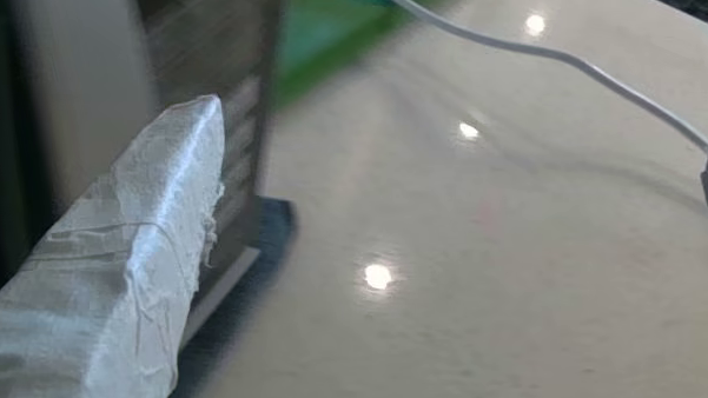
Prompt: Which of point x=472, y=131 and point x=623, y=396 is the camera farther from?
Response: I'd go with point x=472, y=131.

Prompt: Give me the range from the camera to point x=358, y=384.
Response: The camera is 384 mm from point x=358, y=384.

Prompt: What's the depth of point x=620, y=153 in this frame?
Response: The depth is 535 mm.

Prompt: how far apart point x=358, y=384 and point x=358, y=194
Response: It's about 129 mm.

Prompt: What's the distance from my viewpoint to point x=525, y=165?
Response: It's 515 mm away.

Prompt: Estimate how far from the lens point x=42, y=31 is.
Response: Close to 158 mm.

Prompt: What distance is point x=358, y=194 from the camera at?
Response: It's about 471 mm away.

